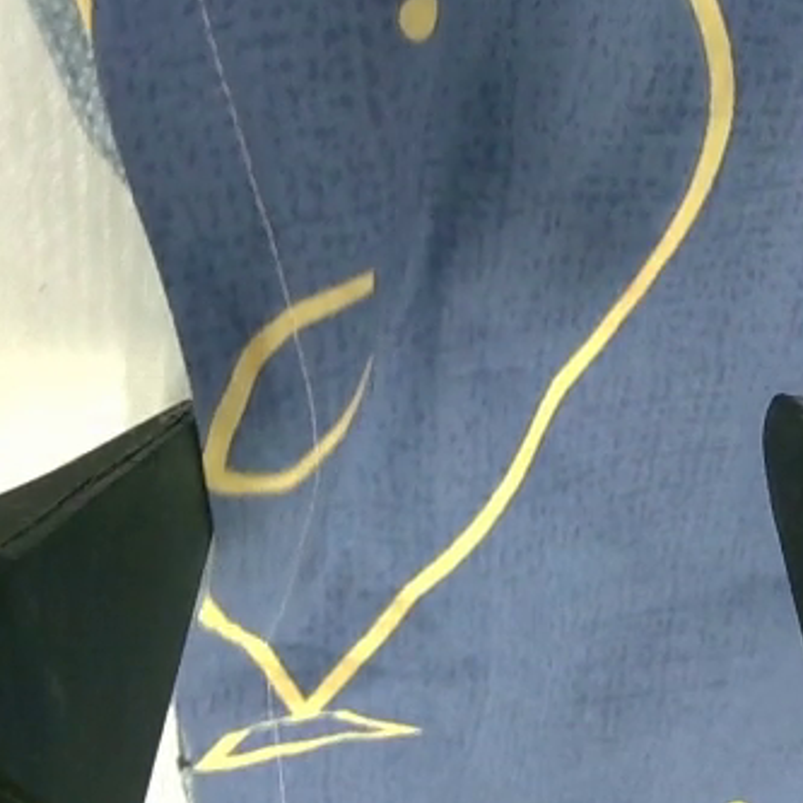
**Question:** How far apart sideways are the gripper tips and the fabric seen at (x=587, y=88), and in what direction? (in mm) Use signs: + is right.
**Answer:** +15

**Question:** Is the gripper going to be short of the fabric seen at (x=587, y=88) even after moving 20 millimetres in the direction it points?
**Answer:** Yep

